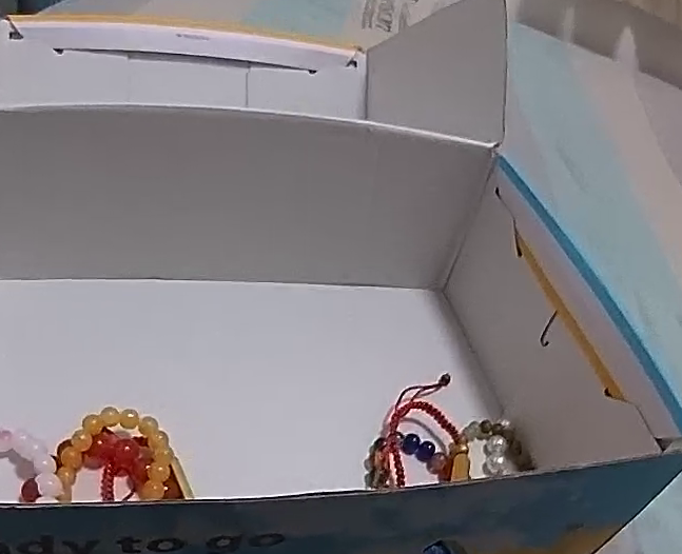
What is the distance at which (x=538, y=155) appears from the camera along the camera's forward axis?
804mm

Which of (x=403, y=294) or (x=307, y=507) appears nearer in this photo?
(x=307, y=507)

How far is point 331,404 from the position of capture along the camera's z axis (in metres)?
0.36

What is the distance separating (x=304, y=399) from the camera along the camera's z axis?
35.9 cm

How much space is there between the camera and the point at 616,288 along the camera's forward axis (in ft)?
1.89

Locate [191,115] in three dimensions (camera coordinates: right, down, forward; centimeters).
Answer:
(-7.7, -8.9, 34.0)

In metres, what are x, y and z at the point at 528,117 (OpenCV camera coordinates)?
(0.287, -0.238, 0.921)

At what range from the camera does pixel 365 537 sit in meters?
0.21

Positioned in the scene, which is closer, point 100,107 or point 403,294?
point 100,107

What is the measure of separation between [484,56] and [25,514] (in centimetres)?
40.7

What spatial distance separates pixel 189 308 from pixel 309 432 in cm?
11.1

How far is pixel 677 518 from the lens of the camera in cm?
37.4

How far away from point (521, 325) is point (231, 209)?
0.617 feet

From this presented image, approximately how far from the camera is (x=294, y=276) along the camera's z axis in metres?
0.43

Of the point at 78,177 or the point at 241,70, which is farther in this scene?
the point at 241,70

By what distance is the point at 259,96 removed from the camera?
22.94 inches

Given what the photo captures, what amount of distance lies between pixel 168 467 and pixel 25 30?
423mm

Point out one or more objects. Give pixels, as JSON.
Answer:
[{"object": "amber bead bracelet", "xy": [118, 448]}, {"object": "red cord bracelet", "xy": [409, 411]}, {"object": "greenish mixed bead bracelet", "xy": [492, 444]}]
